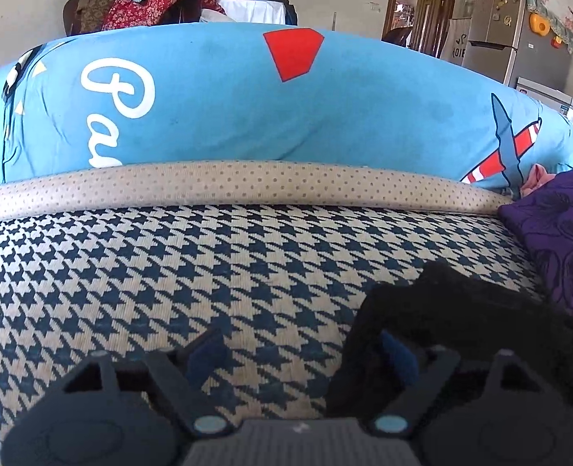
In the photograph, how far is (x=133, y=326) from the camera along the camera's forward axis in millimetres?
161

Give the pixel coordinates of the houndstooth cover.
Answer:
[170,275]

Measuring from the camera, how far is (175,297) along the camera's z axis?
0.597ft

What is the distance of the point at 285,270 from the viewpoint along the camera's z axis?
0.210 meters

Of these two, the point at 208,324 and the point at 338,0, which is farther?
the point at 338,0

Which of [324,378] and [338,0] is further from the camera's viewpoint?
[338,0]

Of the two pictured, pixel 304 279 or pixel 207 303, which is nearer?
pixel 207 303

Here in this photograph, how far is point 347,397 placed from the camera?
13.3cm

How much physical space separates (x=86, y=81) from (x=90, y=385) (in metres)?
0.290

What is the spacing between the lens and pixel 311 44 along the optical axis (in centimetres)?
26.3

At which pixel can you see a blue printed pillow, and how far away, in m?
(253,98), 0.267 m

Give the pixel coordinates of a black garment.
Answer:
(470, 312)

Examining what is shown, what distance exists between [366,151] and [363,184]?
3.8 centimetres

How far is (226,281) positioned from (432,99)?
291 mm

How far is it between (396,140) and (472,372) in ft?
0.906

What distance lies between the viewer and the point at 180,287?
0.189 m

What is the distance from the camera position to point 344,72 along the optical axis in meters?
0.274

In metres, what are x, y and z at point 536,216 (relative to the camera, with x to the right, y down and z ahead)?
(0.242, -0.023, 0.225)

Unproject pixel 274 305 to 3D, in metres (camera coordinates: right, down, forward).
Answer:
(-0.008, 0.045, 0.185)

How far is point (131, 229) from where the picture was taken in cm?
22.9
